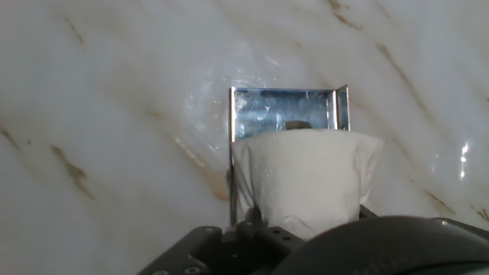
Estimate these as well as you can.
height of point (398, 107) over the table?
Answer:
approximately 0.0 cm
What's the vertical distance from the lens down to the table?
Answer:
approximately 29.8 cm
